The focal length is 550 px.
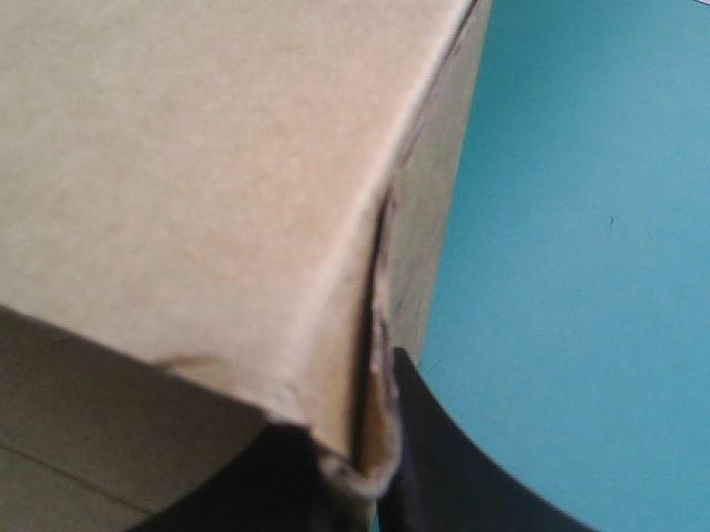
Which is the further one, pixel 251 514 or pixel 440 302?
pixel 440 302

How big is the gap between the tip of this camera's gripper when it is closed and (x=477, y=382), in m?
0.140

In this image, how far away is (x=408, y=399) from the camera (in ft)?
0.306

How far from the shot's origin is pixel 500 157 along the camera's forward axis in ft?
1.035

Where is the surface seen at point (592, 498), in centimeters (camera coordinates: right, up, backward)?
(9.6, -10.3, -22.2)

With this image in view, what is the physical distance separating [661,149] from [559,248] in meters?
0.094

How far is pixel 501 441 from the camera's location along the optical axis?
23.4 centimetres

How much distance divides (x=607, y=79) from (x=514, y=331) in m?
0.185

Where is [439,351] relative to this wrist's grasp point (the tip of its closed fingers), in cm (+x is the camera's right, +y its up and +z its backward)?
(3.9, -2.0, -13.4)

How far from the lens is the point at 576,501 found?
22.1cm

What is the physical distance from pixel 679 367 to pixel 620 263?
56 mm

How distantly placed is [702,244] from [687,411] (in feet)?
0.297

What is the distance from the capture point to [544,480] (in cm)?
22.6

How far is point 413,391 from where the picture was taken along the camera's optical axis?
0.096m

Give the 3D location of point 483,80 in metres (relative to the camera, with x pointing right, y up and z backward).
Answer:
(0.082, 0.101, -0.347)

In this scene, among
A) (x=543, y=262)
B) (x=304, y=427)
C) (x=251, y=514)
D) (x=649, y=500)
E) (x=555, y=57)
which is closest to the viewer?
(x=251, y=514)

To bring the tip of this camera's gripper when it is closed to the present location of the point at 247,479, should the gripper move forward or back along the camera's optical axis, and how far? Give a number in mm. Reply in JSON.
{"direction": "back", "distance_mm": 52}

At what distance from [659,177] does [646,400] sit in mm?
129

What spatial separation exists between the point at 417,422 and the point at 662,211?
0.856 ft

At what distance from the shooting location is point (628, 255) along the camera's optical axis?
28.0 cm

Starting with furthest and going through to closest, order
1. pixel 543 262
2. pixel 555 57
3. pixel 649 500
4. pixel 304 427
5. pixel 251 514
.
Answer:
1. pixel 555 57
2. pixel 543 262
3. pixel 649 500
4. pixel 304 427
5. pixel 251 514

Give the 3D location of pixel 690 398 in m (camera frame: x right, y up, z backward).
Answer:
(0.147, -0.069, -0.241)

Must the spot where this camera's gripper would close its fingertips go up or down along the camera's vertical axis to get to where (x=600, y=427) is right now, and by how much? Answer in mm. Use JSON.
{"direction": "down", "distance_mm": 48}

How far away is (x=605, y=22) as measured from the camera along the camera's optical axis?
368 millimetres

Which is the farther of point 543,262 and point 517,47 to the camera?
point 517,47

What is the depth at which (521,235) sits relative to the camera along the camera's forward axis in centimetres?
28.8
